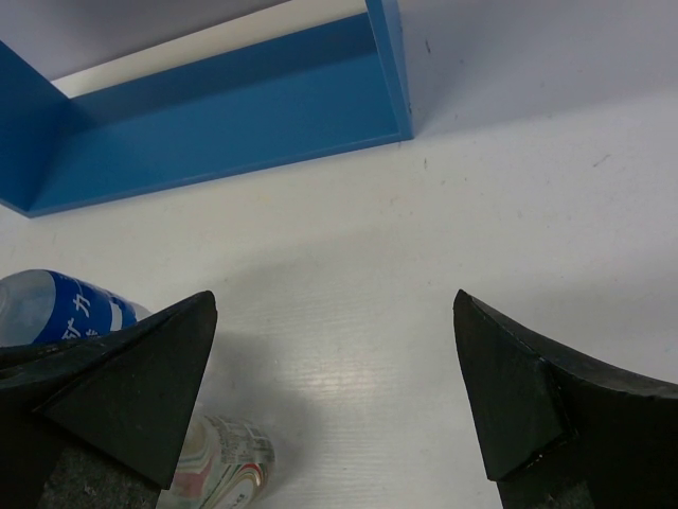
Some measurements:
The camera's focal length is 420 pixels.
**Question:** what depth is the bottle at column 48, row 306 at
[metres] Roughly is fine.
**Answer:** 0.24

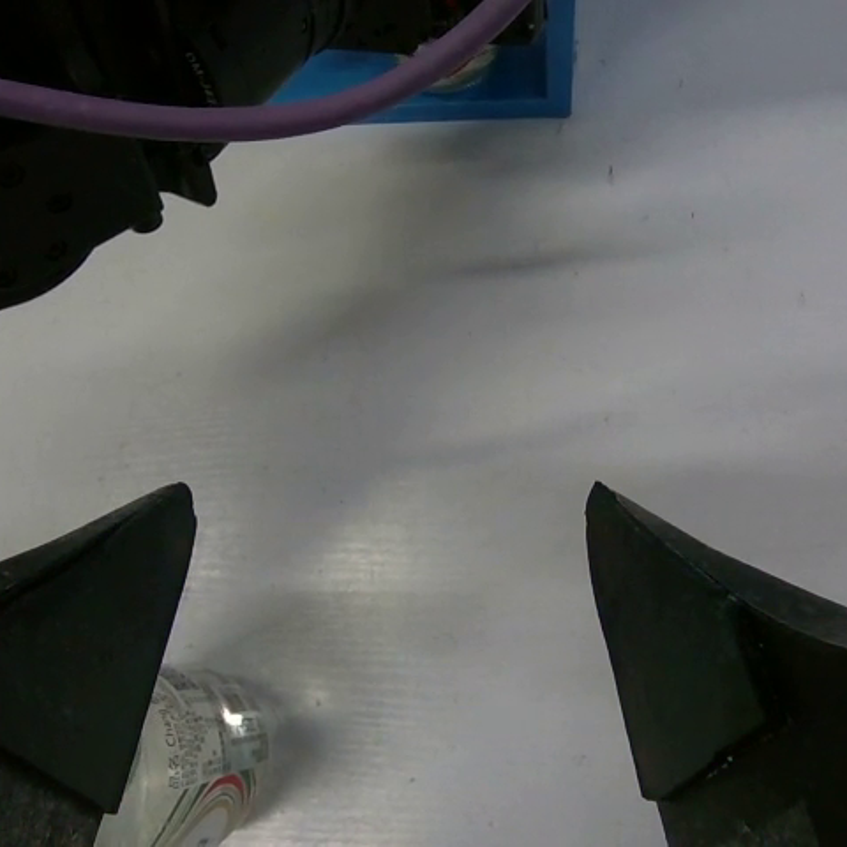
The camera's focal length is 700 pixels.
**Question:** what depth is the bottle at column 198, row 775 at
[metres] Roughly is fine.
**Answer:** 0.20

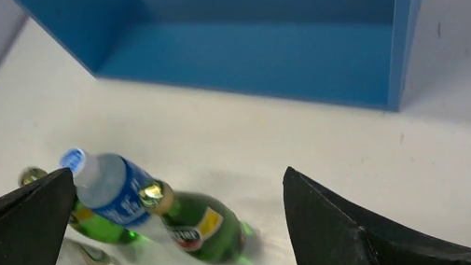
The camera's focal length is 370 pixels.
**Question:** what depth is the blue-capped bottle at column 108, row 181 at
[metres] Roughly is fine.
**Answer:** 0.34

